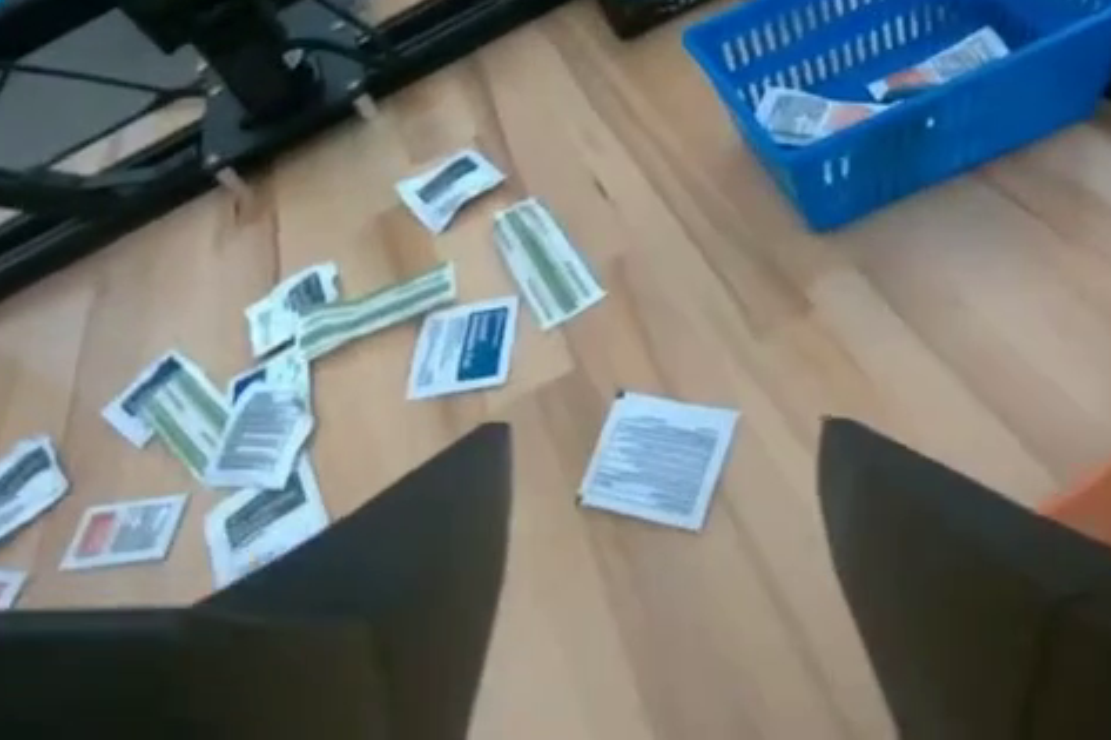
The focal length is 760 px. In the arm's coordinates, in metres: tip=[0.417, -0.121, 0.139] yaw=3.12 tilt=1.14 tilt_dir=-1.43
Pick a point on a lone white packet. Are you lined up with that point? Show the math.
Lone white packet: pixel (656, 459)
Going straight down, the gripper lands at: (808, 727)
Gap right in the picture ≈ -0.038 m
Gap up in the picture ≈ 0.092 m
Picture right, in the arm's axes = (cos(yaw), sin(yaw)) = (cos(3.12), sin(3.12)) = (-1.000, 0.022)
Picture up, in the arm's axes = (-sin(yaw), cos(yaw)) = (-0.022, -1.000)
Move = gap right · picture right + gap up · picture up = -0.038 · (-1.000, 0.022) + 0.092 · (-0.022, -1.000) = (0.036, -0.093) m
New position = tip + move = (0.417, -0.121) + (0.036, -0.093) = (0.453, -0.214) m
Length of the move = √(0.036² + (-0.093)²) = 0.100 m
Lined up (within 0.02 m)? 0.100 ≥ 0.02, so no
